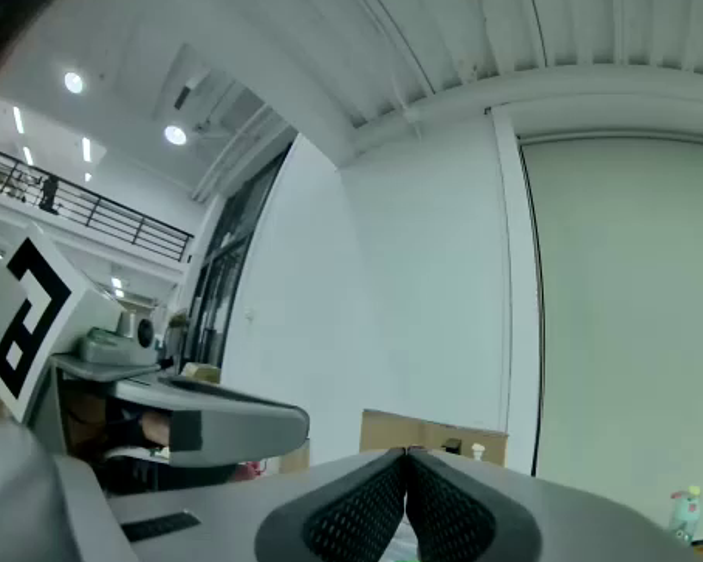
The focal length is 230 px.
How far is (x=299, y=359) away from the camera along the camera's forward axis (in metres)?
1.350

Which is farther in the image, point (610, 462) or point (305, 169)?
point (305, 169)

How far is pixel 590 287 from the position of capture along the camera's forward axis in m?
0.656

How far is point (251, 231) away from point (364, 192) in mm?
2359

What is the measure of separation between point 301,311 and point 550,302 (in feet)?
4.526

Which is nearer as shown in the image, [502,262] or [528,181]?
[502,262]

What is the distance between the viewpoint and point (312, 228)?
6.033 ft

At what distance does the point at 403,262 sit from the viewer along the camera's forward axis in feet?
3.697

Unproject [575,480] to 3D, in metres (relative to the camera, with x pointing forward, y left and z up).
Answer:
(0.396, -0.795, -0.716)

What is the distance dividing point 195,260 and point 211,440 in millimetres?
5931

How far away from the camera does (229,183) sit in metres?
5.263

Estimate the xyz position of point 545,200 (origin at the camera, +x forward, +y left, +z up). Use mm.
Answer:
(932, -947, 467)

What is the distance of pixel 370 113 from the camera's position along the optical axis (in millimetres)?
1696

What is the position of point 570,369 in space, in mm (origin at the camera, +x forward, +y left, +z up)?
(597, -829, -309)

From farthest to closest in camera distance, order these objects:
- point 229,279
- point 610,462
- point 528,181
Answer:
point 229,279 → point 528,181 → point 610,462

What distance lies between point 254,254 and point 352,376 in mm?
1828

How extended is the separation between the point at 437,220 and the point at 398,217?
0.243 meters

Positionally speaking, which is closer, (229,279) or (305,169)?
(305,169)

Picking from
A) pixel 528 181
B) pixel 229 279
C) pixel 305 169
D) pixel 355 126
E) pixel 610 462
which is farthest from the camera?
pixel 229 279

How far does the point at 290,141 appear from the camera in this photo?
167.43 inches

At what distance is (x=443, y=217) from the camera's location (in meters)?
1.084

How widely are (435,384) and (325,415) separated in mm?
610

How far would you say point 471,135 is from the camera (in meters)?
1.216
